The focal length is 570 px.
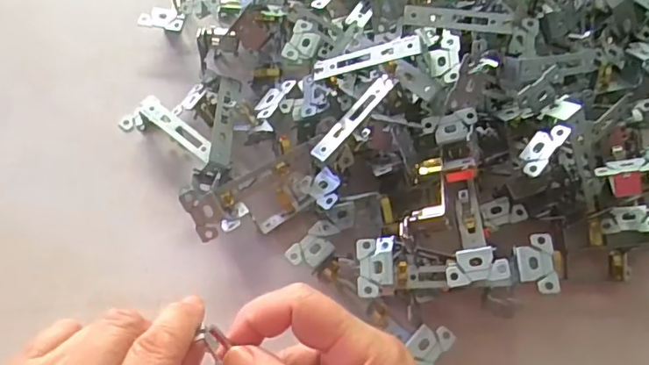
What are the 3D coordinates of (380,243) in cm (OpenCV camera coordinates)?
(3.2, 3.5, 33.0)

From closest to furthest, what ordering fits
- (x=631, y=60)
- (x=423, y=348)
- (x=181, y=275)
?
1. (x=423, y=348)
2. (x=181, y=275)
3. (x=631, y=60)

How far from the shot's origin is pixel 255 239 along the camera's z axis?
0.367 m

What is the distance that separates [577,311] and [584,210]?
6.6 centimetres

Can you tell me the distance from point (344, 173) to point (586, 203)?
0.161 m

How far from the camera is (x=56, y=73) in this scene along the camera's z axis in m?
0.425

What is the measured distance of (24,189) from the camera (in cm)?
37.8

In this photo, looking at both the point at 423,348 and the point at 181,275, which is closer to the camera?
the point at 423,348

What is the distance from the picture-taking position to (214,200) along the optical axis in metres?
0.341

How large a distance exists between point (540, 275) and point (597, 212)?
0.101 m

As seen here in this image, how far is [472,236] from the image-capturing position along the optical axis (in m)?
0.334

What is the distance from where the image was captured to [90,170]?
15.36 inches

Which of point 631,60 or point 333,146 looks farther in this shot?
point 631,60

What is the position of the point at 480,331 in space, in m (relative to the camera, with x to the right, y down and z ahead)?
(0.095, 0.091, 0.347)

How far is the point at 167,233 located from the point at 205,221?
0.044 metres

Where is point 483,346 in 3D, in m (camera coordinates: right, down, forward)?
(0.096, 0.099, 0.343)

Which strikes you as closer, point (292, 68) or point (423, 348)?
point (423, 348)

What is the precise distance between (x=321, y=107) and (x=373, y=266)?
4.54 inches

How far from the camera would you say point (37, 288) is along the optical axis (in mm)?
347

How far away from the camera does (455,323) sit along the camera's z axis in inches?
13.77

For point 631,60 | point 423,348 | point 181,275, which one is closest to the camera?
point 423,348

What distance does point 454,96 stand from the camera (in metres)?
0.337

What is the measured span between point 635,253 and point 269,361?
245mm
